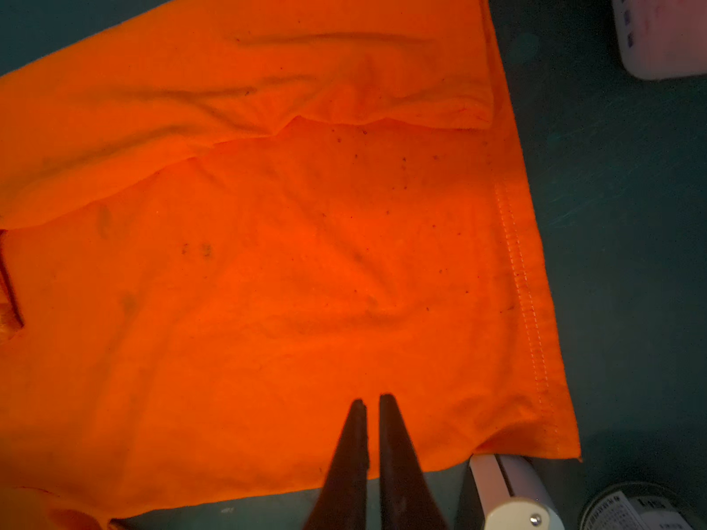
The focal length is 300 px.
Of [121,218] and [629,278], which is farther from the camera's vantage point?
[121,218]

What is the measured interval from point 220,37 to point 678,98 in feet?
0.91

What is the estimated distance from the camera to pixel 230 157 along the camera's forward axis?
20.2 centimetres

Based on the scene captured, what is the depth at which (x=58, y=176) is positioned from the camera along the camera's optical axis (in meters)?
0.22

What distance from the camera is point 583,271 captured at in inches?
7.11

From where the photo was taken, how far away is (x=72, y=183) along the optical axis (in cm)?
21.6

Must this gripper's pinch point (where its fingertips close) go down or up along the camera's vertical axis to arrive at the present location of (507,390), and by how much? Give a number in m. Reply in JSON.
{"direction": "down", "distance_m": 0.031}

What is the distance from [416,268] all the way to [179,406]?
20.6 centimetres

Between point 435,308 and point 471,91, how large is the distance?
0.408 feet

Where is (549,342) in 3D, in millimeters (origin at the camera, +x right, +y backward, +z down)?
(125, -187, 46)

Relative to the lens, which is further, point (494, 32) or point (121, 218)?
point (121, 218)

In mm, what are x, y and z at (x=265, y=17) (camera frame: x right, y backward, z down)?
(-55, -183, -146)

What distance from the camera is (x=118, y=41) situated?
0.657 feet

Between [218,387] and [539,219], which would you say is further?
[218,387]

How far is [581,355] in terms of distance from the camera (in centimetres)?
18.9

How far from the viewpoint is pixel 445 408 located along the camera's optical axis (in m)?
0.20

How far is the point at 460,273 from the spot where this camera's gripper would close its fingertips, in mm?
122

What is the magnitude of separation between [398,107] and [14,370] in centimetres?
35.9

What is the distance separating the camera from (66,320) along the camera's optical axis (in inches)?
9.59

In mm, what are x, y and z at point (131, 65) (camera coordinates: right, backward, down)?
(-150, -201, -126)

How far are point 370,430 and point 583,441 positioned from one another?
0.14m

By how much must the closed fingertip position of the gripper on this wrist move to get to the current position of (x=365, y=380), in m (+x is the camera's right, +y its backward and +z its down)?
(0.006, -0.115, 0.029)

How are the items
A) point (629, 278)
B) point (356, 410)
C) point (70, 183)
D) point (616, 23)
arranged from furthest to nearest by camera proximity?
1. point (70, 183)
2. point (629, 278)
3. point (616, 23)
4. point (356, 410)

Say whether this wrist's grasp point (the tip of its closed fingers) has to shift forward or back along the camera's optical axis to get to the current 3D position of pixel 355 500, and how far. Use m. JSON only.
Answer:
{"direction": "back", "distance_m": 0.035}

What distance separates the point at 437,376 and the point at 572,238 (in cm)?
11.9

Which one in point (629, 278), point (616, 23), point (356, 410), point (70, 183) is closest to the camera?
point (356, 410)

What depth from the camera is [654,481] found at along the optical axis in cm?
19.4
